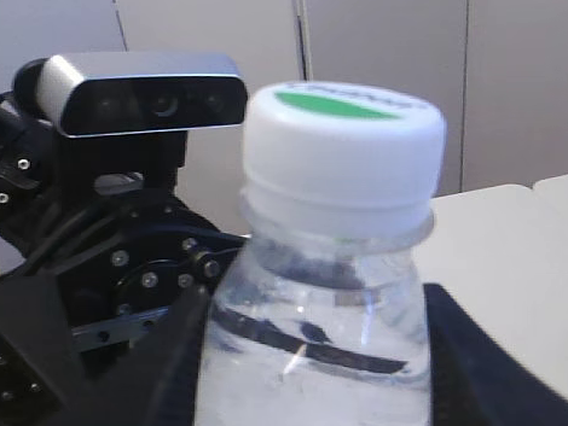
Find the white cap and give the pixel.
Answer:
[343,145]

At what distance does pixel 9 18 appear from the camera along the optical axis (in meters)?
1.310

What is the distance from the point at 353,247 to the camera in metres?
0.091

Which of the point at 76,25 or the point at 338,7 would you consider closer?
the point at 76,25

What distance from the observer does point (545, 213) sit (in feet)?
2.648

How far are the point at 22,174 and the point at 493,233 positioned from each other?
639 millimetres

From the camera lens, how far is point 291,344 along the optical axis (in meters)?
0.093

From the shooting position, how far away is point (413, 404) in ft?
0.309

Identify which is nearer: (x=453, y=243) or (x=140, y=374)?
(x=140, y=374)

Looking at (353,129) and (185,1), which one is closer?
(353,129)

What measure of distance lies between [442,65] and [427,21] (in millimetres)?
151

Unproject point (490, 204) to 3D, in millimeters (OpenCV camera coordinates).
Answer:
(297, -12, 844)

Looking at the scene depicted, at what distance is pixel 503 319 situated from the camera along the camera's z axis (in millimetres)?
650

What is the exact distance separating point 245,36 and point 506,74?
2.632 feet

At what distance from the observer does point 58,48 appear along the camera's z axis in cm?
137.0

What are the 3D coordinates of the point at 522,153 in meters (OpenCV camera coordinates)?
(0.764, -0.189, 1.862)

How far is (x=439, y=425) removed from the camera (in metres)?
0.096

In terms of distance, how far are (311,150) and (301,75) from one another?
4.992ft
